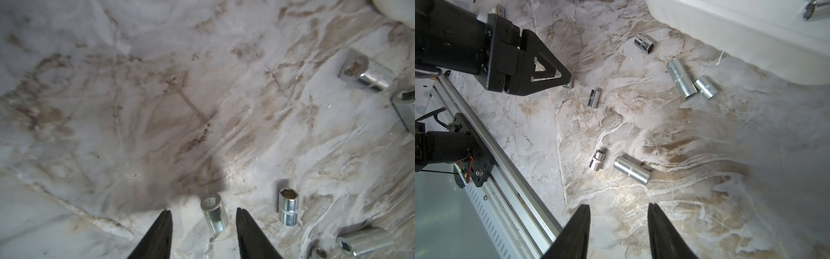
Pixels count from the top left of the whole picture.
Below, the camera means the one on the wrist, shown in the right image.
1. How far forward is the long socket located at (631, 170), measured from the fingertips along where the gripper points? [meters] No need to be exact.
about 0.08 meters
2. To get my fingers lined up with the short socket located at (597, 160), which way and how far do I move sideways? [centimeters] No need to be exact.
3 centimeters to the left
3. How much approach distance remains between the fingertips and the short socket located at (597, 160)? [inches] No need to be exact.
about 4 inches
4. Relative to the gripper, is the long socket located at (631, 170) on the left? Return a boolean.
false
